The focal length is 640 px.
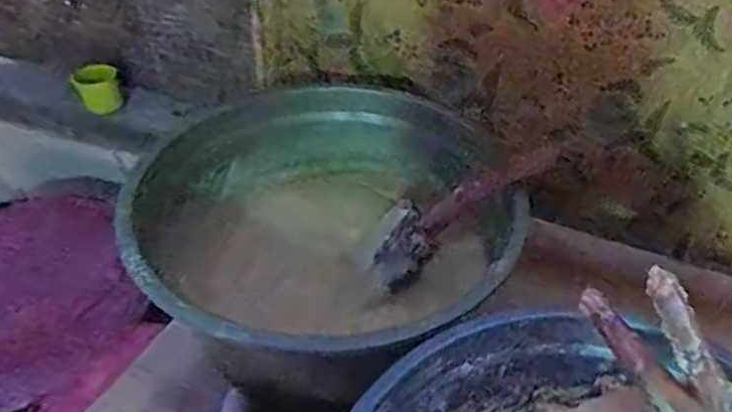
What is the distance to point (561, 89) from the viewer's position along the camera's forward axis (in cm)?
84.1

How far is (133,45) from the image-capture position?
1418 mm

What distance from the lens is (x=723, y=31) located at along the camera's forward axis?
0.696 m

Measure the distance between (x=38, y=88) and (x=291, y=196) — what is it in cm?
109.1

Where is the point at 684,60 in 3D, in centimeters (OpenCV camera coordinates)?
(38.9, -17.9, 72.9)

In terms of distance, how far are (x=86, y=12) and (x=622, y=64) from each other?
3.677 feet

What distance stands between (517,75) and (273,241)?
1.276 feet

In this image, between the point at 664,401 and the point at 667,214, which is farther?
the point at 667,214

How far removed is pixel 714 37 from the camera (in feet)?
2.306

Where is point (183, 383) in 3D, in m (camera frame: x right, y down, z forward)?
(-0.191, 0.193, 0.742)

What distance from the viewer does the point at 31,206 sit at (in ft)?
4.194

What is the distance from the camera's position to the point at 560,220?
92.2 cm

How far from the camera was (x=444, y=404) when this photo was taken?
0.578 m

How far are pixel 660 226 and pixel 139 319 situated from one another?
2.638 feet

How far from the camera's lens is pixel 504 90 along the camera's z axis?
0.879 meters

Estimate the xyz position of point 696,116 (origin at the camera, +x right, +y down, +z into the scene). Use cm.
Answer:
(42.5, -11.6, 76.4)

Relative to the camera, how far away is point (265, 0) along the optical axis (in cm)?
98.9

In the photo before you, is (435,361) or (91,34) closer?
(435,361)

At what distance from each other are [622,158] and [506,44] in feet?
0.734

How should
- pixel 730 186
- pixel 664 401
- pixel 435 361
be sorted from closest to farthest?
pixel 664 401, pixel 435 361, pixel 730 186

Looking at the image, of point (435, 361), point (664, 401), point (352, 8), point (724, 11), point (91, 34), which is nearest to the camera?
point (664, 401)

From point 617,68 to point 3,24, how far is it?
4.586 ft

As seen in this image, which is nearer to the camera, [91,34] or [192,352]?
[192,352]
